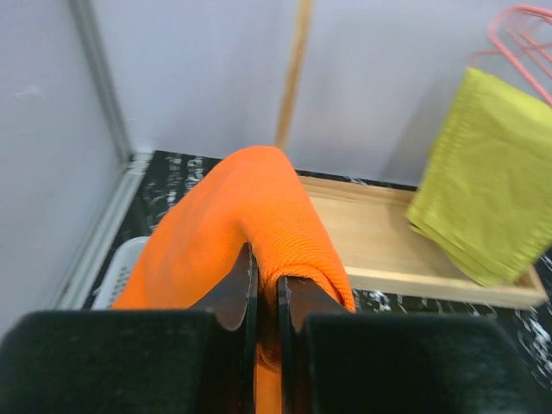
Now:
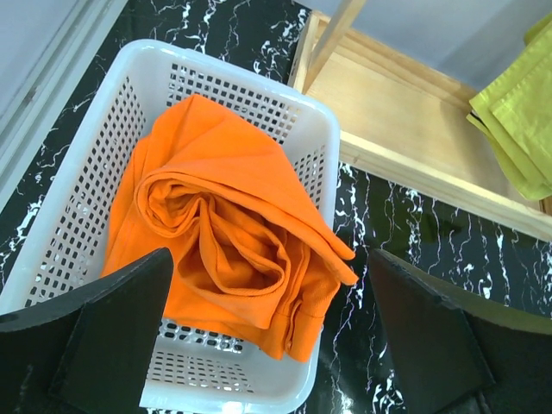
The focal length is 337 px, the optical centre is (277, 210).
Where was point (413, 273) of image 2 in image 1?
on the gripper
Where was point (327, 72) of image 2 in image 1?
hidden
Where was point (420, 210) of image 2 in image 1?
[387, 308]
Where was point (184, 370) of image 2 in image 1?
out of view
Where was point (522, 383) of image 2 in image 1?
on the gripper
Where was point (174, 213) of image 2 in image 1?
hidden
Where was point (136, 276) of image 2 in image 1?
on the gripper
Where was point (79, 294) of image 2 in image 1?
on the gripper
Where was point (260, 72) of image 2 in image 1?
hidden
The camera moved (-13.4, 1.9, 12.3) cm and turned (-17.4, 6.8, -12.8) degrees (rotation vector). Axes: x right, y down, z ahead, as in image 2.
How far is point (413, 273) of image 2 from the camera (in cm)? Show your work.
In image 1: it moves with the camera, so can't triangulate
Estimated depth: about 10.8 cm
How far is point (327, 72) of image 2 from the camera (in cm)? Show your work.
In image 1: hidden, so can't triangulate
Estimated depth: about 58.7 cm
